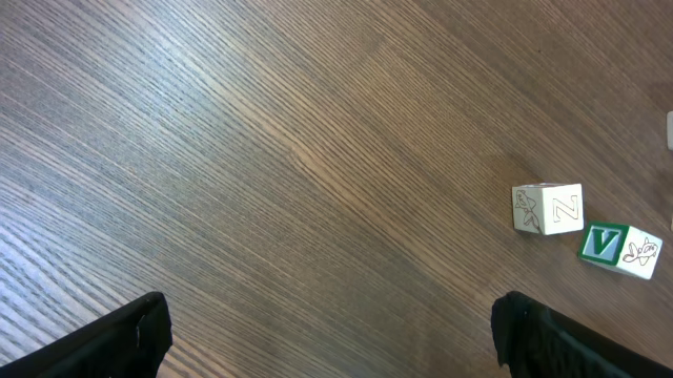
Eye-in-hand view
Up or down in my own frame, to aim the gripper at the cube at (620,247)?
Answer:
down
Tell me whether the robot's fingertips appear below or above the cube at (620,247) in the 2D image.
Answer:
below
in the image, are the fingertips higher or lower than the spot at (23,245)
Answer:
lower
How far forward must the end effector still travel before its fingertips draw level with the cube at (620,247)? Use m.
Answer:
0.11 m
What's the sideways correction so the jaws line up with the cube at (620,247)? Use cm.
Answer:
right by 19 cm
